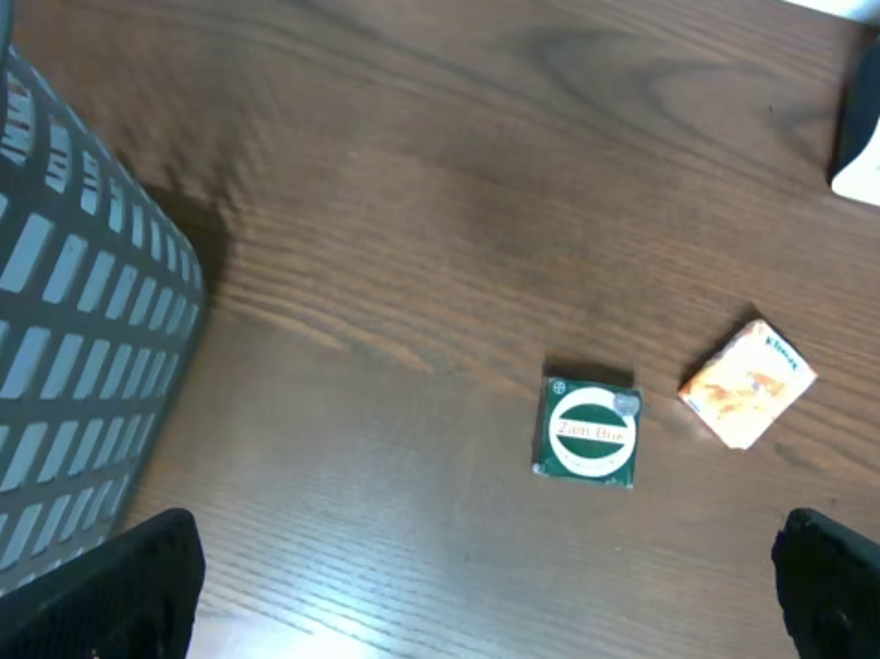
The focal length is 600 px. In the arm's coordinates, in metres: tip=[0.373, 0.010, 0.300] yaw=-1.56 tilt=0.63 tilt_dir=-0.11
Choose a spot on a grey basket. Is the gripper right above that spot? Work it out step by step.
Grey basket: pixel (46, 291)
Going straight down, the gripper lands at: (439, 460)
Offset right in the image ≈ -0.142 m
Offset up in the image ≈ 0.065 m
Image right, in the arm's axes = (cos(yaw), sin(yaw)) = (cos(-1.56), sin(-1.56)) = (0.011, -1.000)
Image up, in the arm's axes = (-sin(yaw), cos(yaw)) = (1.000, 0.011)
Move = offset right × image right + offset up × image up = -0.142 × (0.011, -1.000) + 0.065 × (1.000, 0.011) = (0.063, 0.143) m
Target = tip + move = (0.373, 0.010) + (0.063, 0.143) = (0.436, 0.153) m
Distance to move = √(0.063² + 0.143²) = 0.156 m
Lined up (within 0.02 m)? 0.156 ≥ 0.02, so no
